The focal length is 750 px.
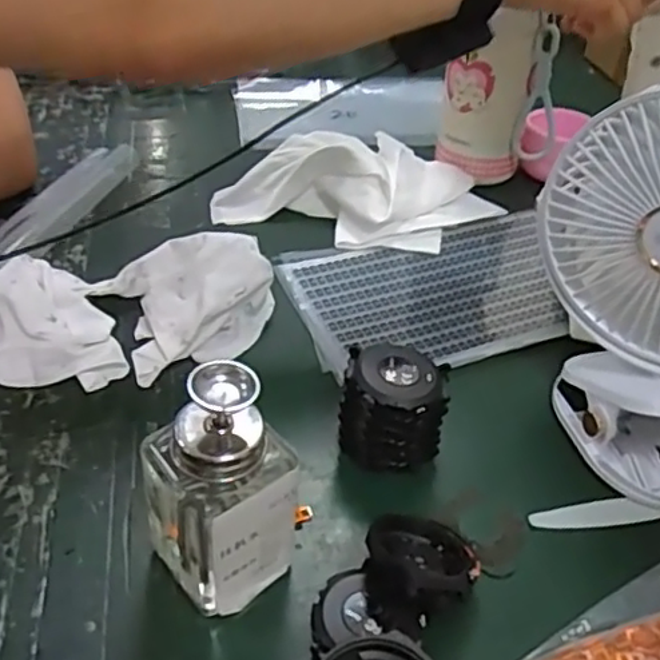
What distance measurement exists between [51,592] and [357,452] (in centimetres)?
16.5

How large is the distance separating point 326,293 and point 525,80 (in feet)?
0.803

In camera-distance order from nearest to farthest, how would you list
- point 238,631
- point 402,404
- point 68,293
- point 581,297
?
point 238,631 → point 402,404 → point 581,297 → point 68,293

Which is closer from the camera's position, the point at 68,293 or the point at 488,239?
the point at 68,293

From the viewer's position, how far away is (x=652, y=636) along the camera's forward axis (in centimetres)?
33.1

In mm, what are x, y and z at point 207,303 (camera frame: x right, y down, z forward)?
(-77, -17, 471)

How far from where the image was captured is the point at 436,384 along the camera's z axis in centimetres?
39.1

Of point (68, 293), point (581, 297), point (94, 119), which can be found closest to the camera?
point (581, 297)

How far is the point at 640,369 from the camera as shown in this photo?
0.420m

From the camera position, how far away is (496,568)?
14.70 inches

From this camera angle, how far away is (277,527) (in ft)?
1.085

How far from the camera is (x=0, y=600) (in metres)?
0.341

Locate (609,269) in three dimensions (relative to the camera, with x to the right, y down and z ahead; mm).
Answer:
(153, -33, 410)

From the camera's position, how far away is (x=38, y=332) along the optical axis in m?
0.446

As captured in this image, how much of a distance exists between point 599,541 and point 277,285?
251 mm

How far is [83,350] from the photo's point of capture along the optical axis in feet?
1.489

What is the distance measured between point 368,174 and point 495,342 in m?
0.165

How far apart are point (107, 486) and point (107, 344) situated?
4.12 inches

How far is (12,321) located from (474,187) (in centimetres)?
38.7

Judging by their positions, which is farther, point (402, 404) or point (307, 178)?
point (307, 178)

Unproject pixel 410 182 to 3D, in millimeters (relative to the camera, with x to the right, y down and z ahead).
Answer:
(64, -117, 590)

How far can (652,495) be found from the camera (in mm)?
408
